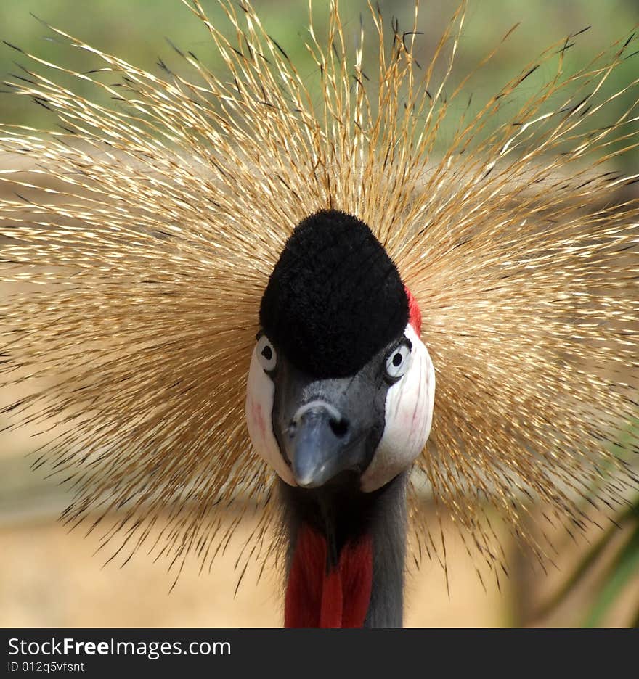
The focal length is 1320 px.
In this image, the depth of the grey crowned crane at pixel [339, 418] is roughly 44.2 cm.
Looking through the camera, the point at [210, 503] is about 53.9 cm away.
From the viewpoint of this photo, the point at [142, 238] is 50.8 cm away.
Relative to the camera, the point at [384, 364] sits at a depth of 45.8 cm.
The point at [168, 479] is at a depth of 53.3 cm.
